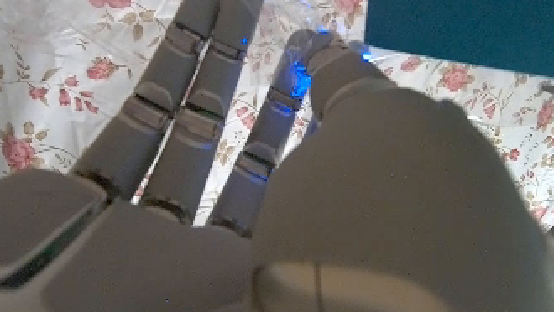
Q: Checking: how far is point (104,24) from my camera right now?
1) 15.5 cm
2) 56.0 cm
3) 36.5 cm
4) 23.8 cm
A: 2) 56.0 cm
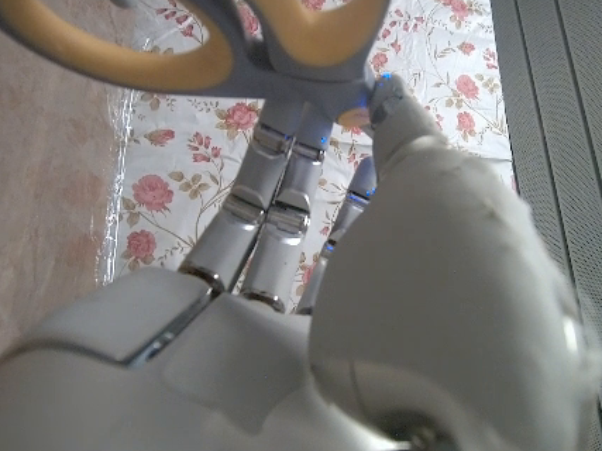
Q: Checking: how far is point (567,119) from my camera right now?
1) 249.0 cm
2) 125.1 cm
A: 2) 125.1 cm
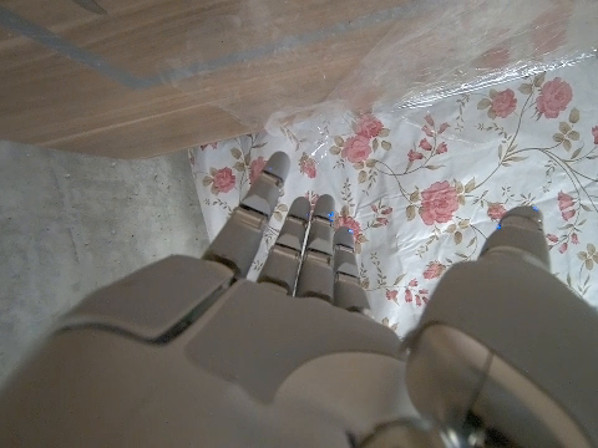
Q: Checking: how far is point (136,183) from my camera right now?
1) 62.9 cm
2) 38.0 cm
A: 1) 62.9 cm
